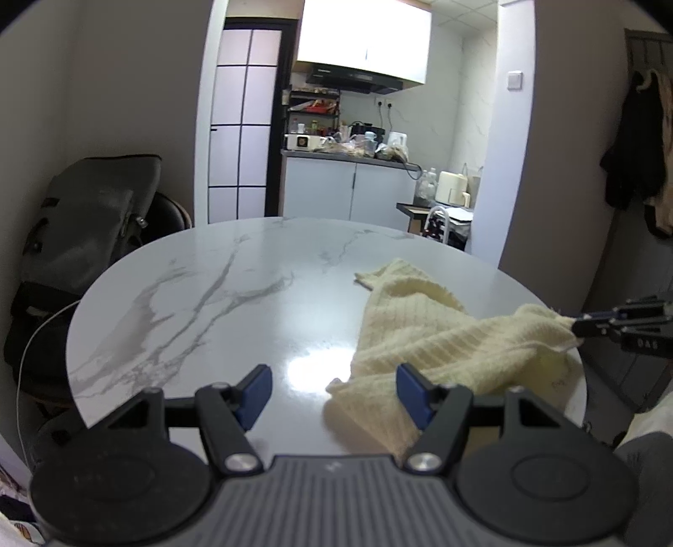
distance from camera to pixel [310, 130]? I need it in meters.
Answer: ~2.171 m
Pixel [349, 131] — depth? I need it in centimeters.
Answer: ~218.5 cm
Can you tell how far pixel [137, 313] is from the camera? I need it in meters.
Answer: ~0.243 m
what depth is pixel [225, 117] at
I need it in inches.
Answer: ~83.3 in
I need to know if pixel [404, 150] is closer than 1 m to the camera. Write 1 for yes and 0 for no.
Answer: 0
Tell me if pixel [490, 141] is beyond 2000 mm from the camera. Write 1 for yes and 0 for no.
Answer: 0
